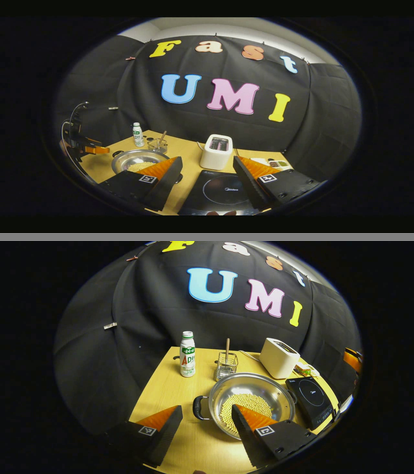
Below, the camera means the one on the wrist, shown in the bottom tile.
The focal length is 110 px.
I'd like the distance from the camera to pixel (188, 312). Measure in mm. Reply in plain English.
Roughly 590 mm.
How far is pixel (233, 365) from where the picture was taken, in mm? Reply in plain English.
357 mm, roughly.
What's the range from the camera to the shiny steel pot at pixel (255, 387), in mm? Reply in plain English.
The shiny steel pot at pixel (255, 387) sits about 338 mm away.
